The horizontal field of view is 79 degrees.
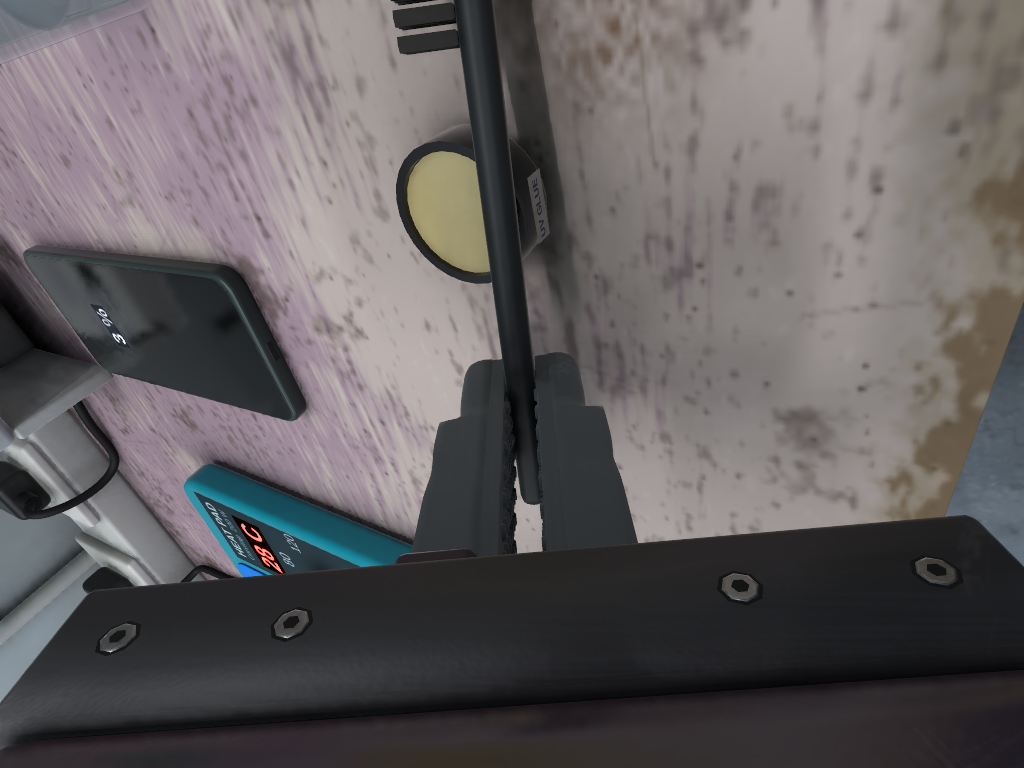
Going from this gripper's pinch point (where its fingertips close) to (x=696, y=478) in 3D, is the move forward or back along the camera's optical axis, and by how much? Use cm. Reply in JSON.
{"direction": "forward", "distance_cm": 2.0}

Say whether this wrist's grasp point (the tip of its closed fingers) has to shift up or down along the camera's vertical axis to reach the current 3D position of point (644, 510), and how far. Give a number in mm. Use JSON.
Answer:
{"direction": "down", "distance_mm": 40}

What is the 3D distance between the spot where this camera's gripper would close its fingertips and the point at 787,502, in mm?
80

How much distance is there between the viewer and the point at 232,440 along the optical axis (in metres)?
0.337

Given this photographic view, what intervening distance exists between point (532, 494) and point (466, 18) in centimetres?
10.5

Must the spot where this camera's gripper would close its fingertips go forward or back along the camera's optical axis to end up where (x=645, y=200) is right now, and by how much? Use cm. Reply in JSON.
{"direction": "back", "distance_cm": 2.6}

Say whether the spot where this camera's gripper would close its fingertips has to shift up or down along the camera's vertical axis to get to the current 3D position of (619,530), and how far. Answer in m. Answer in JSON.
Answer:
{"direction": "down", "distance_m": 0.021}

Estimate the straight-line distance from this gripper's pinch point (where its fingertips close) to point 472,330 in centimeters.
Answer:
3.6

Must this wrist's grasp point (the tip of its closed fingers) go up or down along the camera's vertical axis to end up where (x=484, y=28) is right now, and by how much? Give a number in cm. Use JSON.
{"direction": "up", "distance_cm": 6.6}

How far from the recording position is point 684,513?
19.6cm

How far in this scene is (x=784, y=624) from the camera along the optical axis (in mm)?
63

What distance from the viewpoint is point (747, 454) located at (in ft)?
0.553

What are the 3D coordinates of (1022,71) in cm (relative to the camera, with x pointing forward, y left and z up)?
(9.5, -7.8, 4.8)

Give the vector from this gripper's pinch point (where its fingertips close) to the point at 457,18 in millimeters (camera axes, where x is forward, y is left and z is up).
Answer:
(-51, 13, 68)

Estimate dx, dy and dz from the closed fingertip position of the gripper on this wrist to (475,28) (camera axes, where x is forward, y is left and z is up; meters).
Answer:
(-0.052, 0.010, 0.065)

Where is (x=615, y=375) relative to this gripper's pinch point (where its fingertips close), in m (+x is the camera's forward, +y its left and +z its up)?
(0.010, -0.026, 0.004)

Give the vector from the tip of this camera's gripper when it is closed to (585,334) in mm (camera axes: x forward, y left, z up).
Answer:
(6, -17, 15)

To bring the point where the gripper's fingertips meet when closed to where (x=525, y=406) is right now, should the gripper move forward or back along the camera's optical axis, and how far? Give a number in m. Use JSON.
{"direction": "back", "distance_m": 0.018}
